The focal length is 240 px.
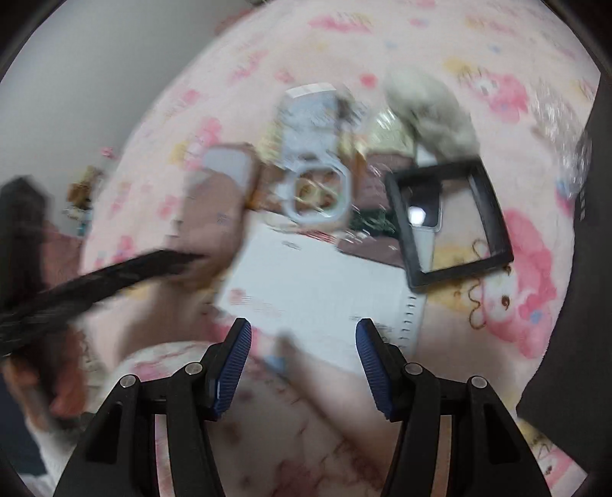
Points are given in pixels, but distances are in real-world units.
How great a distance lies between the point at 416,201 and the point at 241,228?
5.40 inches

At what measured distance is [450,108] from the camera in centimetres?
10.5

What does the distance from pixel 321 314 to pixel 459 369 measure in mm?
92

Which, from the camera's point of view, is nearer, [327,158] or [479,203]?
[479,203]

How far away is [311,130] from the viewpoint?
0.188 metres

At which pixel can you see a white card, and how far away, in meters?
(321, 290), 0.151 meters

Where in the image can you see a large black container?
(585, 287)

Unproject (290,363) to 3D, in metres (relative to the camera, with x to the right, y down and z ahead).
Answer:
(-0.008, 0.065, 0.142)

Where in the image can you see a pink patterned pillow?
[268,440]

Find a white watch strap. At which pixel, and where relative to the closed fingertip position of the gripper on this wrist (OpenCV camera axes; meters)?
(411,325), offset (0.060, -0.001, -0.009)

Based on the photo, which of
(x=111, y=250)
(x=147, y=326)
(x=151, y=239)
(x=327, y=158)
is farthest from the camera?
(x=111, y=250)

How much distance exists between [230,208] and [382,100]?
0.542 feet

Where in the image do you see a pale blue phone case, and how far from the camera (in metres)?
(317, 168), 0.172 metres

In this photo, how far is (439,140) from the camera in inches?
4.93

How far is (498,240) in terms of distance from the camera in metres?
0.102

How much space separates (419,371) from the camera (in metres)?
0.072

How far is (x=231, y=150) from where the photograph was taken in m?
0.208

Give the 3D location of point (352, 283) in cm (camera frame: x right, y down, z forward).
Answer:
(3.1, 1.3, 14.4)

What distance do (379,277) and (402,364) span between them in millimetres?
66

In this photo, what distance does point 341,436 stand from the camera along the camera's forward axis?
115 mm

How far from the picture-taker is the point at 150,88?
0.795 m

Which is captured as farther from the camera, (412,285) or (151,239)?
(151,239)
